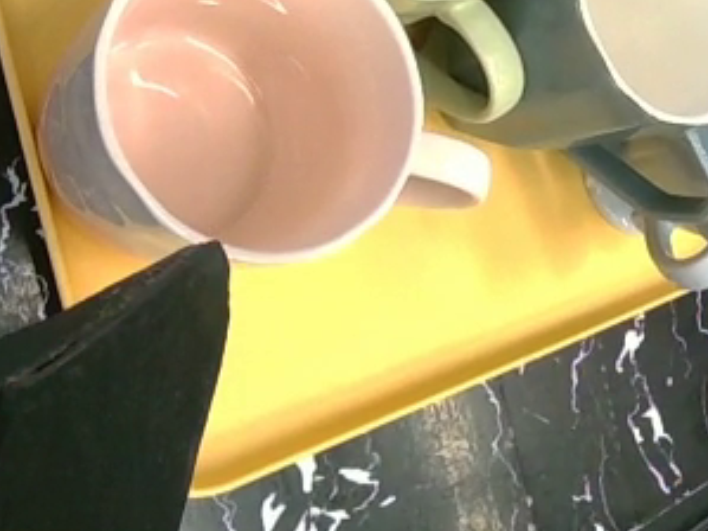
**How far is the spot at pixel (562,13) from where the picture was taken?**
26.3 centimetres

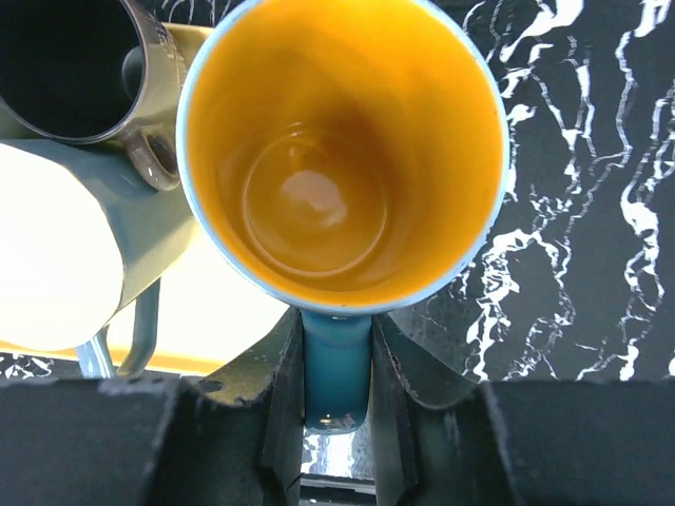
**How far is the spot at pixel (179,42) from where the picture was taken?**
23.0 centimetres

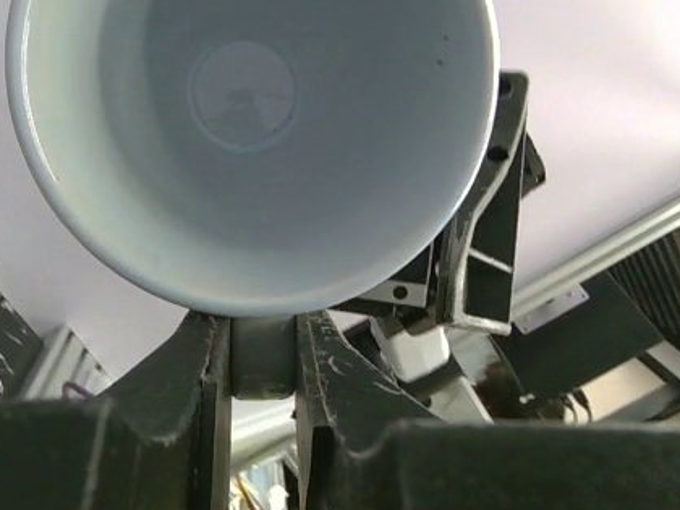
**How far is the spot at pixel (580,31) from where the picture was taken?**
75.8 centimetres

